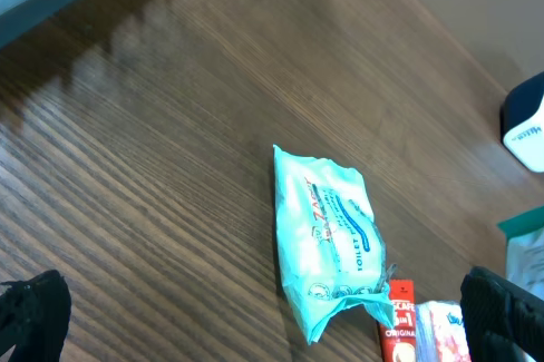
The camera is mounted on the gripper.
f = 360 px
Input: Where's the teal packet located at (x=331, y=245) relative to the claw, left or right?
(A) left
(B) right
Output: (B)
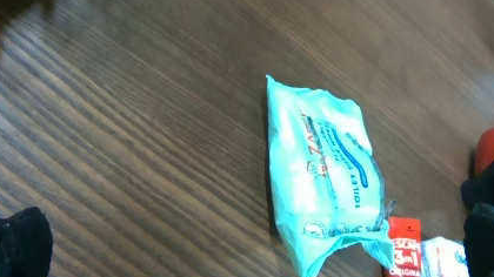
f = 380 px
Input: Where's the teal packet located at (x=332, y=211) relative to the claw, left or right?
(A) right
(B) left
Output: (A)
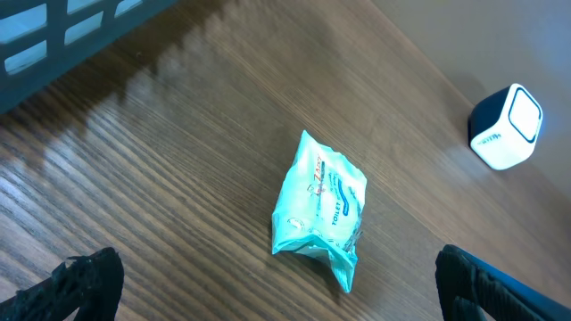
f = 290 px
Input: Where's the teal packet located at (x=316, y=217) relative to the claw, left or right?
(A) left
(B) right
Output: (B)
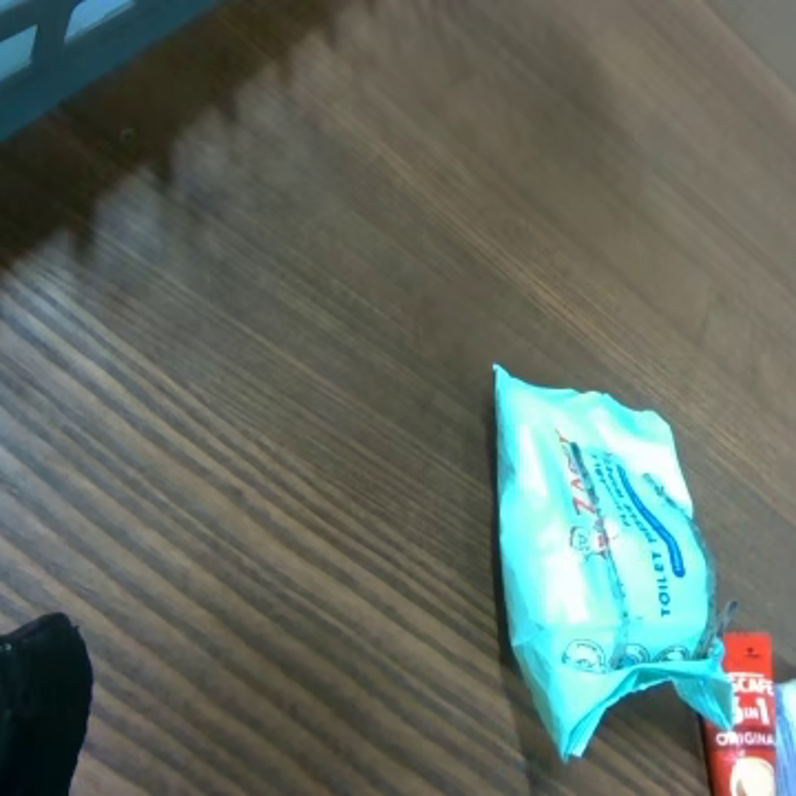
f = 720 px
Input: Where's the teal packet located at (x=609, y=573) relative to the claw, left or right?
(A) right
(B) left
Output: (A)
